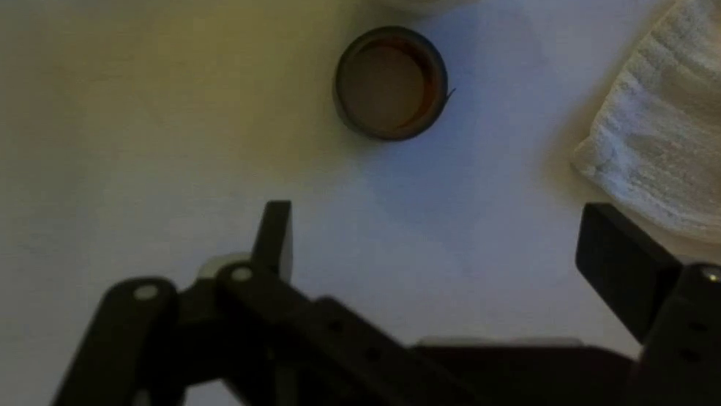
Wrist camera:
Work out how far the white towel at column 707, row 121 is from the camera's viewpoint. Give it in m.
0.251 meters
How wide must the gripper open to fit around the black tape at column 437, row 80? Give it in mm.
47 millimeters
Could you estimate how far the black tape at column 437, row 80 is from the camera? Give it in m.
0.222 meters
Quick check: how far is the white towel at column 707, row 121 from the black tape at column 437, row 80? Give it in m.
0.135 meters
